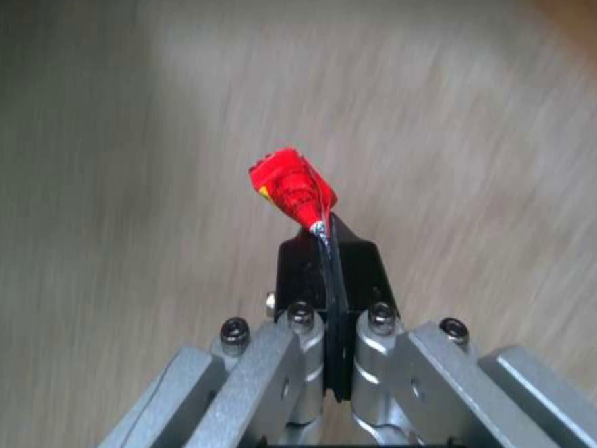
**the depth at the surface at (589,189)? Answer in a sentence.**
The depth at the surface at (589,189) is 17.7 cm.

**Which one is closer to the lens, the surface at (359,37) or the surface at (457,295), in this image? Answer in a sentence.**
Of the surface at (359,37) and the surface at (457,295), the shallower in depth is the surface at (457,295).

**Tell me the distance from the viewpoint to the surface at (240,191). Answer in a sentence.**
Seen from the camera, the surface at (240,191) lies at a depth of 15.7 cm.

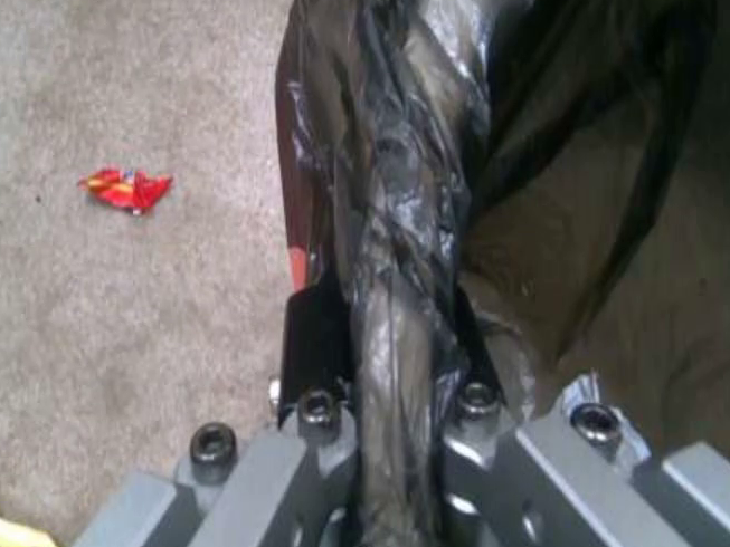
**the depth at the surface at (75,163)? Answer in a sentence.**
The depth at the surface at (75,163) is 49.9 cm.

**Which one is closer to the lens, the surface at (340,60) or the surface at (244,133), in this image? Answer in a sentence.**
Of the surface at (340,60) and the surface at (244,133), the shallower in depth is the surface at (340,60).

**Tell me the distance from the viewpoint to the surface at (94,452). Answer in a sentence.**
Seen from the camera, the surface at (94,452) lies at a depth of 39.1 cm.

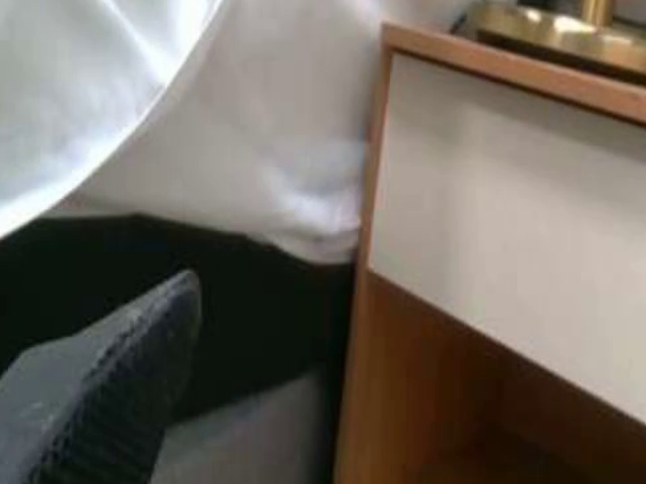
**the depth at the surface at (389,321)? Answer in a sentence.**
The depth at the surface at (389,321) is 62.2 cm.

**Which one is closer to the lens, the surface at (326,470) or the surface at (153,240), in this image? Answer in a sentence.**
Of the surface at (326,470) and the surface at (153,240), the shallower in depth is the surface at (153,240).

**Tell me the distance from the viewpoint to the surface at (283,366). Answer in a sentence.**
Seen from the camera, the surface at (283,366) lies at a depth of 59.1 cm.

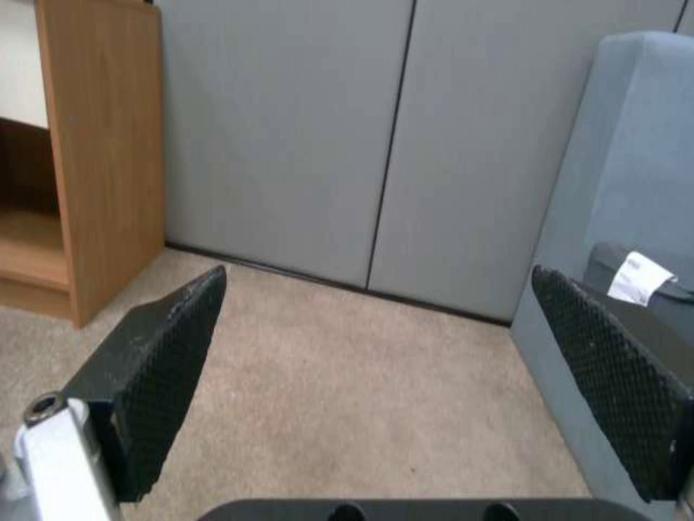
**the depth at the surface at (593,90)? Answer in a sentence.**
The depth at the surface at (593,90) is 73.4 cm.

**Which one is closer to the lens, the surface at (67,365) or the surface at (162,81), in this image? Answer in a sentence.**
Of the surface at (67,365) and the surface at (162,81), the shallower in depth is the surface at (67,365).

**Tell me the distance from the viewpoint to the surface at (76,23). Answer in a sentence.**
Seen from the camera, the surface at (76,23) lies at a depth of 57.2 cm.

